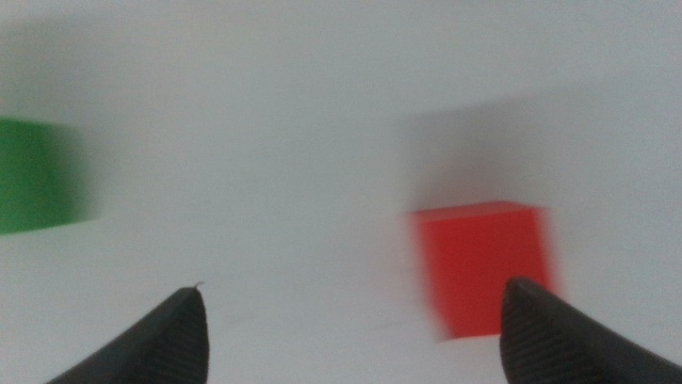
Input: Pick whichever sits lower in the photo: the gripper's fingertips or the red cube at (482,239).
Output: the gripper's fingertips
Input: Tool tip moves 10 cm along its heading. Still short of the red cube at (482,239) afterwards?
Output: nope
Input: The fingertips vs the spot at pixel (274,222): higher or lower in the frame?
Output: lower
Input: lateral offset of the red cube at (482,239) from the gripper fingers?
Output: right 5.1 cm
